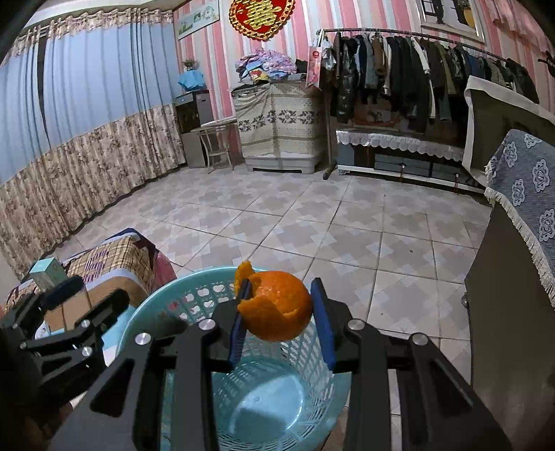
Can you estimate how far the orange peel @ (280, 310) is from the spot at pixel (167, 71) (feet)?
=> Measured in 3D, the distance from the spot at pixel (167, 71) to the orange peel @ (280, 310) is 11.0 feet.
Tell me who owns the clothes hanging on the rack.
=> I can't tell who owns the clothes from the photo.
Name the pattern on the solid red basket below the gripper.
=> The basket below the gripper is teal, not solid red, and it has a perforated pattern of small holes.
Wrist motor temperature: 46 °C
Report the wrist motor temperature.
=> The wrist motor temperature is 46 °C.
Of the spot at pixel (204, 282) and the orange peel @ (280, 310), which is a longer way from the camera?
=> Between the spot at pixel (204, 282) and the orange peel @ (280, 310), the greater distance from the camera belongs to the spot at pixel (204, 282).
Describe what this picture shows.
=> A black gripper holds an orange object over a teal basket in a tiled room with striped walls, curtains and a rack of hanging clothes.
